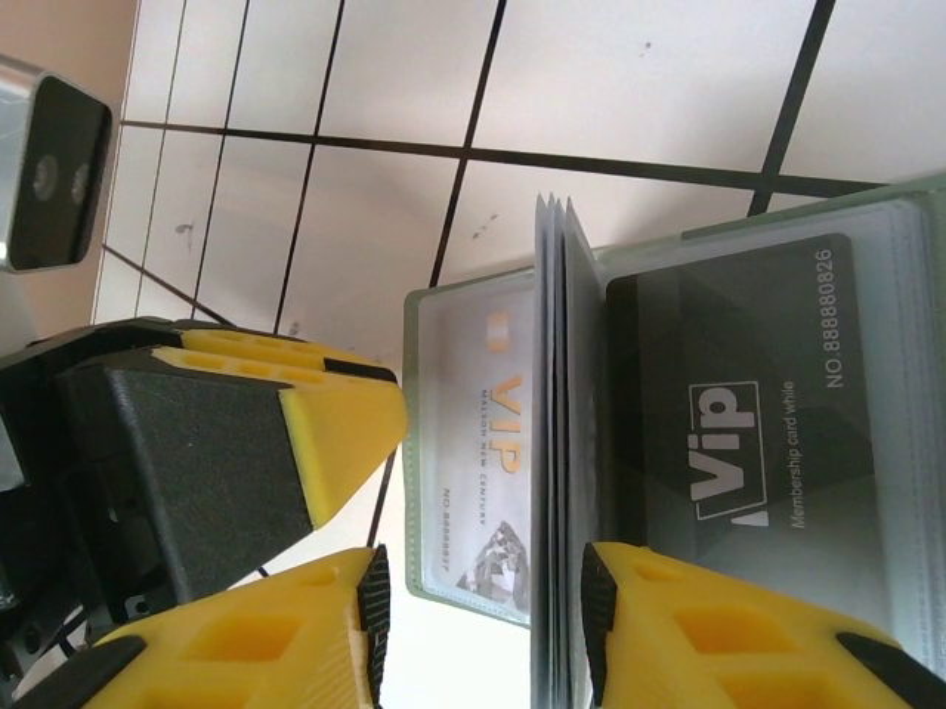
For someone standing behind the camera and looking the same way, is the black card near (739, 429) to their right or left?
right
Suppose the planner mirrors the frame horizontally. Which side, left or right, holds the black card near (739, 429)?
left
